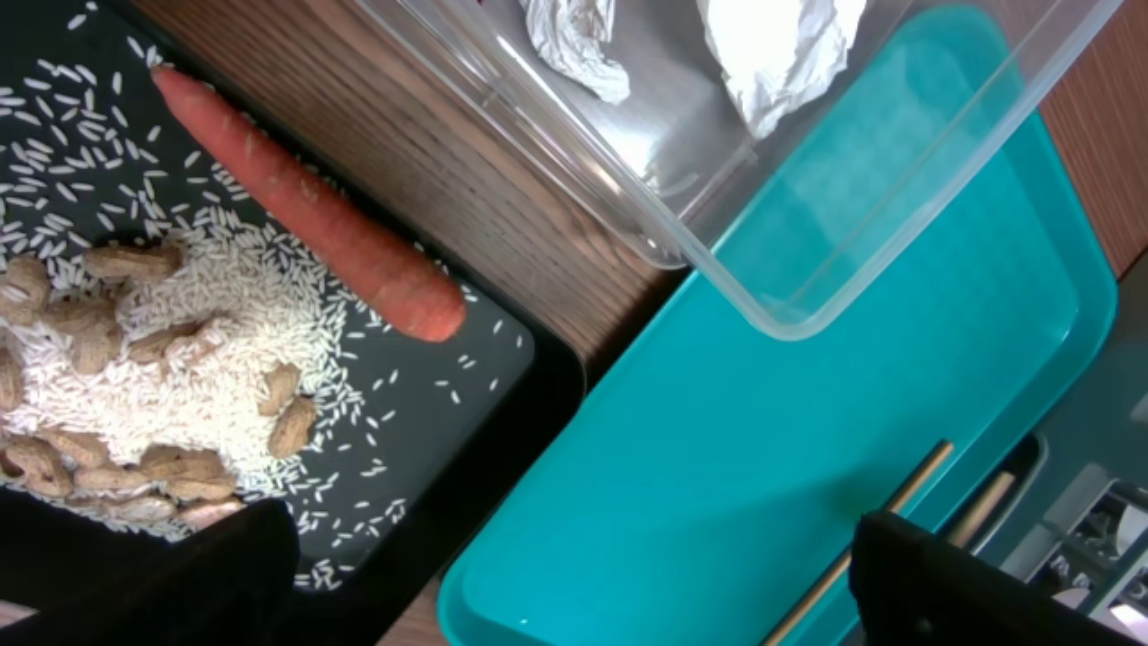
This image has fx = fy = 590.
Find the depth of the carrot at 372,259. Approx. 21.1cm
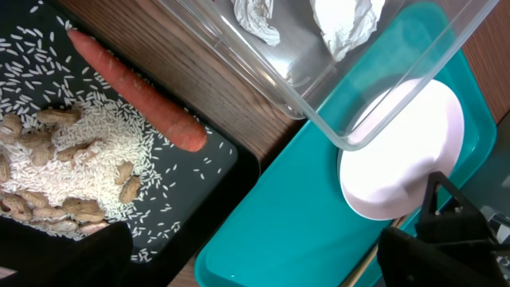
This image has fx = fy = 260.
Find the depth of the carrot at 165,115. Approx. 21.1cm
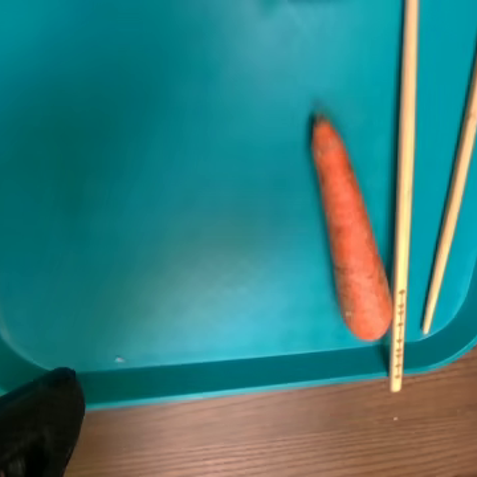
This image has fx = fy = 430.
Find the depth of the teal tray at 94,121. Approx. 19.0cm
